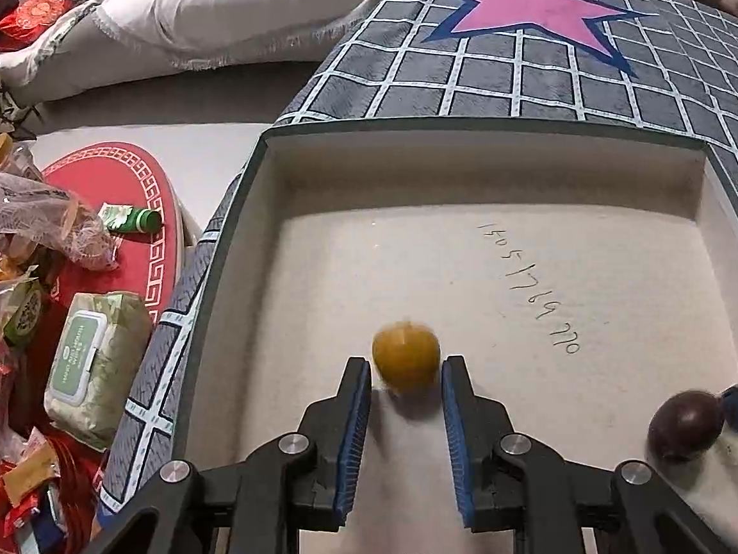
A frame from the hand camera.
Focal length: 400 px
If the image were rotated 180 degrees, which side of the yellow fruit at (x=404, y=348) would the dark fruit at (x=685, y=426) be on, left or right? Left.
To push the yellow fruit at (x=404, y=348) away from the dark fruit at (x=685, y=426), should I put my hand on the left or right side of the yellow fruit at (x=404, y=348), as seen from the camera? Right.
